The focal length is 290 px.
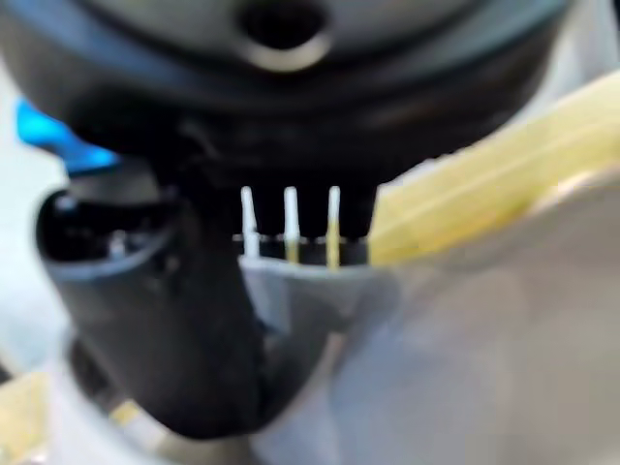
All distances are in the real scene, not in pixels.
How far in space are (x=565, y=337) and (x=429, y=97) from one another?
0.350 feet

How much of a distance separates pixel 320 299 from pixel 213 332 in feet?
0.178

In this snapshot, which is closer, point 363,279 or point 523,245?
point 363,279

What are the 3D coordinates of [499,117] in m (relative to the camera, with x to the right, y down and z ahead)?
(0.034, -0.022, 0.052)

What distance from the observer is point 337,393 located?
0.328 ft

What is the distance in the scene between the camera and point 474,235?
195 mm

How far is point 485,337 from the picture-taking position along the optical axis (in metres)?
0.109

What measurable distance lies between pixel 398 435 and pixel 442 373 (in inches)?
1.04

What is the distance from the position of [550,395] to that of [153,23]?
0.134m

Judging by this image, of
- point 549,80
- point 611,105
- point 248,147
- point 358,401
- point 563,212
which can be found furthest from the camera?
point 549,80

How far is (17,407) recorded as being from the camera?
0.724 ft

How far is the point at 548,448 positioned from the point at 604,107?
0.210 m

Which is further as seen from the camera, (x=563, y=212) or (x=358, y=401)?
(x=563, y=212)

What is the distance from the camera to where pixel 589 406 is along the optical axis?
0.087 metres

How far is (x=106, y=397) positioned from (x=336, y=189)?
0.107 meters

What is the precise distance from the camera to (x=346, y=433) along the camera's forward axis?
89 mm

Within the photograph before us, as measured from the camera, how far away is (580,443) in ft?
0.259

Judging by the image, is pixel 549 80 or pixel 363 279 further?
pixel 549 80

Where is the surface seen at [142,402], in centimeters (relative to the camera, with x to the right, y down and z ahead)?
(-4.3, 4.2, 7.5)

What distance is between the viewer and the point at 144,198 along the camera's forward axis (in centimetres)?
5.8

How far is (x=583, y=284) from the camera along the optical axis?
0.374ft

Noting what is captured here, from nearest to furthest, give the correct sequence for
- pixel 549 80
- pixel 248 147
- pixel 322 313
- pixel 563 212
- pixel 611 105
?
pixel 248 147 < pixel 322 313 < pixel 563 212 < pixel 611 105 < pixel 549 80

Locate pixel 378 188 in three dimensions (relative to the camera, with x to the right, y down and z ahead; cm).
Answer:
(2.6, -2.0, 11.2)
